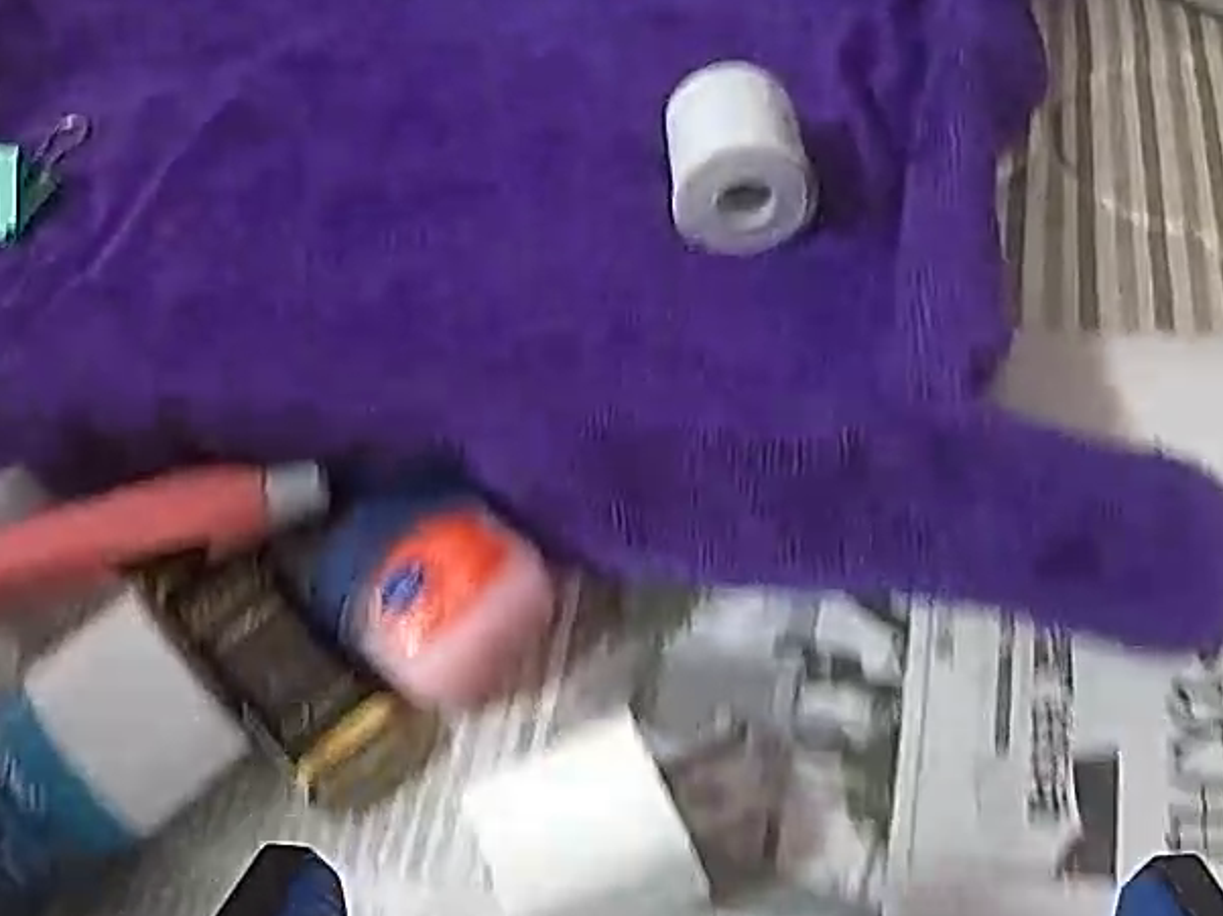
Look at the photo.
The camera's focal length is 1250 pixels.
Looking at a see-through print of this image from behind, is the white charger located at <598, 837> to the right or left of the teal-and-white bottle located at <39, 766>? Left
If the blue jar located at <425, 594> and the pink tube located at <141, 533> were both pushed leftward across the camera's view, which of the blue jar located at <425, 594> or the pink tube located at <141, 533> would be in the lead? The pink tube
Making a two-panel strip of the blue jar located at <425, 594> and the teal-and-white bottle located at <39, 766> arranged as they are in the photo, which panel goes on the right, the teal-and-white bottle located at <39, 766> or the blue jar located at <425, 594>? The blue jar
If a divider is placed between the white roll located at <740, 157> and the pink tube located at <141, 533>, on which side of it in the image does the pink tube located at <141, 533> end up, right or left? Left
